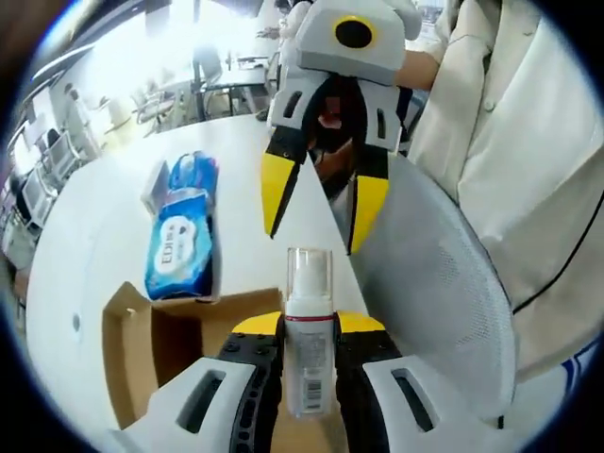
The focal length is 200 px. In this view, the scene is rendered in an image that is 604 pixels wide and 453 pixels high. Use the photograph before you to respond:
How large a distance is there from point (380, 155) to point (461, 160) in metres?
0.15

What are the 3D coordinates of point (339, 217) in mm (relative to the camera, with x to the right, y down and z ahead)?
(57, -14, 375)

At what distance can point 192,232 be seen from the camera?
0.28m

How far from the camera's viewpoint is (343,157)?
807 mm

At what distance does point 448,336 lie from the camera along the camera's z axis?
0.18 meters

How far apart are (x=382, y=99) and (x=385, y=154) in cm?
4.5

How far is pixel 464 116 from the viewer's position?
161 mm

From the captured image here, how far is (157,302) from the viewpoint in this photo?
6.24 inches

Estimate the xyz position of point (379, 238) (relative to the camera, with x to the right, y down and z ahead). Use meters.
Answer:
(0.116, 0.022, 0.315)

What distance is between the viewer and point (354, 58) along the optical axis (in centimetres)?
9.7

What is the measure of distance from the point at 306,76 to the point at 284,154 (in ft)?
0.21

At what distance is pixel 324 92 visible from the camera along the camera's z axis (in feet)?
0.40

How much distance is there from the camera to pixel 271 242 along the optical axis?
0.32m

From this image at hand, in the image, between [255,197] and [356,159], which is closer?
[356,159]

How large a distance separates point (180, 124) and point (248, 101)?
1149 millimetres

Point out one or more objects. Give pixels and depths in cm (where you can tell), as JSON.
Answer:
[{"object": "open brown cardboard shoe box", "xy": [151, 358]}, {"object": "soft blue wipes pack", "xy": [180, 241], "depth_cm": 26.5}, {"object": "slim pump bottle", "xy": [309, 342], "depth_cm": 9.6}]

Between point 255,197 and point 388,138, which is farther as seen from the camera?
point 255,197

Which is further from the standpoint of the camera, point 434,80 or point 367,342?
point 434,80
